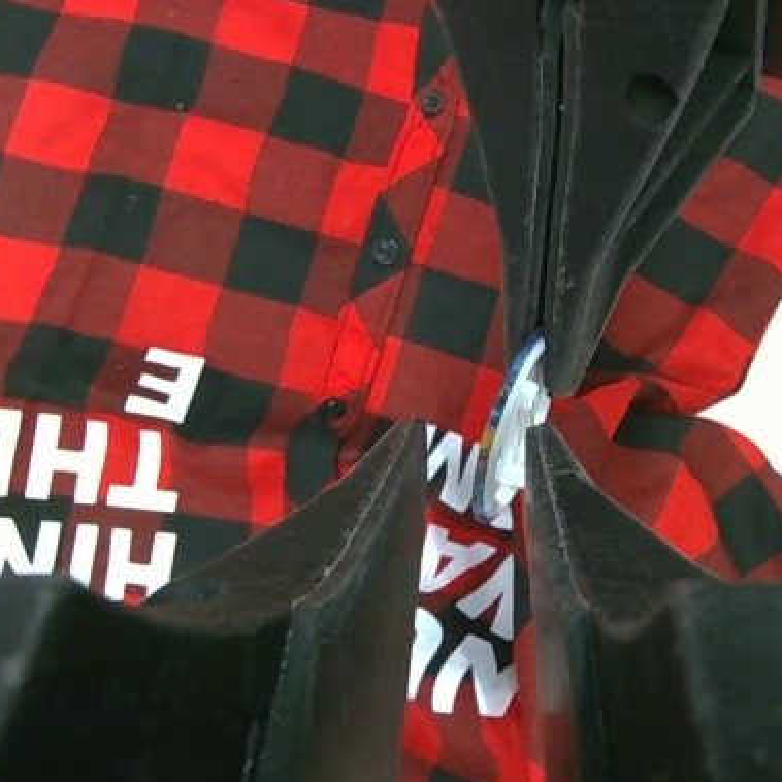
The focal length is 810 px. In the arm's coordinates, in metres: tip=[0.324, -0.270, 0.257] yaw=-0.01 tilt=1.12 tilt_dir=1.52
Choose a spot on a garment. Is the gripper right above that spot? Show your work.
Garment: at (170, 236)
Where the gripper would land: (459, 499)
Error right in the image ≈ -0.136 m
Error up in the image ≈ 0.121 m
Image right, in the arm's axes = (cos(yaw), sin(yaw)) = (cos(-0.01), sin(-0.01)) = (1.000, -0.010)
Image up, in the arm's axes = (-sin(yaw), cos(yaw)) = (0.010, 1.000)
Move = error right · image right + error up · image up = -0.136 · (1.000, -0.010) + 0.121 · (0.010, 1.000) = (-0.135, 0.122) m
New position = tip + move = (0.324, -0.270) + (-0.135, 0.122) = (0.189, -0.148) m
Length of the move = √((-0.135)² + 0.122²) = 0.182 m
Lined up (within 0.02 m)? 0.182 ≥ 0.02, so no
